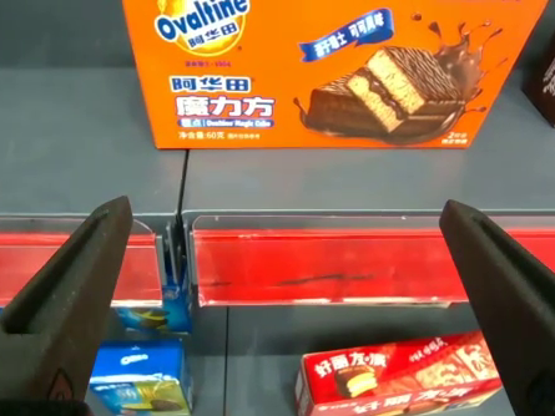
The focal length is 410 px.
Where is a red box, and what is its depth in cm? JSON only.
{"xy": [363, 385], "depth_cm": 41.7}
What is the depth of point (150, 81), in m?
0.185
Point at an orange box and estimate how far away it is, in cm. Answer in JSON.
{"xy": [271, 74], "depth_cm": 18.4}
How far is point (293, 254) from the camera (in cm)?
19.1
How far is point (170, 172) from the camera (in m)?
0.209
